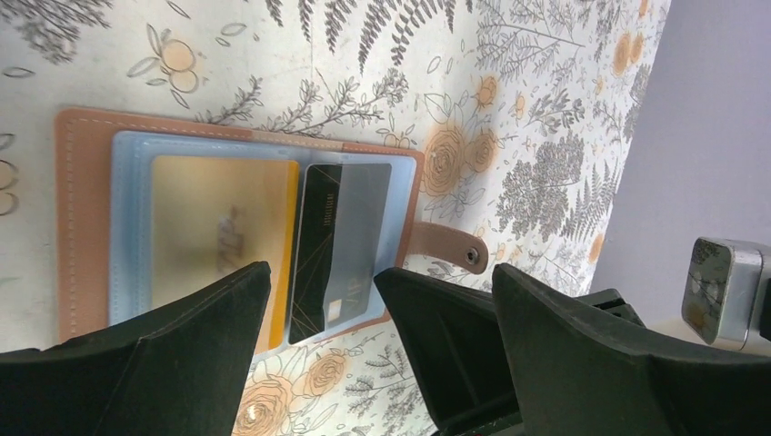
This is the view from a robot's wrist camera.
Please, the length of the black card in millimetres?

Best guess, 82 mm.

Tell me the distance from the viewpoint to the black card. Answer in millimetres.

I'd say 175 mm.

